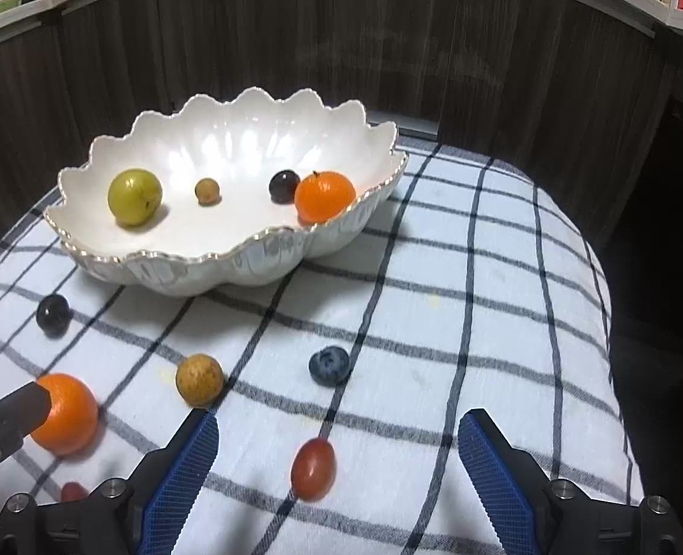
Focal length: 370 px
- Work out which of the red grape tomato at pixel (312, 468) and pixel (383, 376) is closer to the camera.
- the red grape tomato at pixel (312, 468)
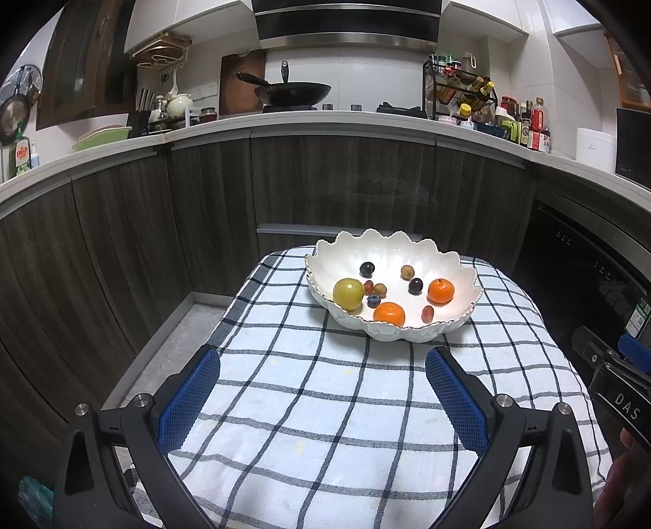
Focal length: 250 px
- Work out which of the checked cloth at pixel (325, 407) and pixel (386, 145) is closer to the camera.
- the checked cloth at pixel (325, 407)
